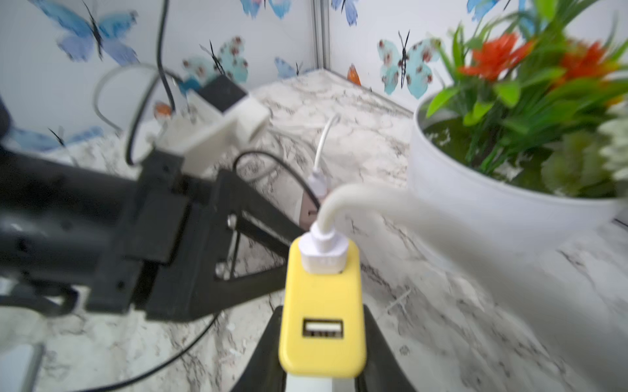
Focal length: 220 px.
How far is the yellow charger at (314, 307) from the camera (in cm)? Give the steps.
True size ≈ 2.6 cm
Edge pixels: (283, 306), (363, 310)
Size in the image = sqrt((363 - 283)^2 + (310 - 306)^2) = 80 px
Depth = focal length * true size / size in the image = 220 * 2.6 / 80 = 7.2 cm
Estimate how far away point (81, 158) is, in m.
0.381
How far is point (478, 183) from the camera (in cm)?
11.7
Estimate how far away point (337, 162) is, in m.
0.318
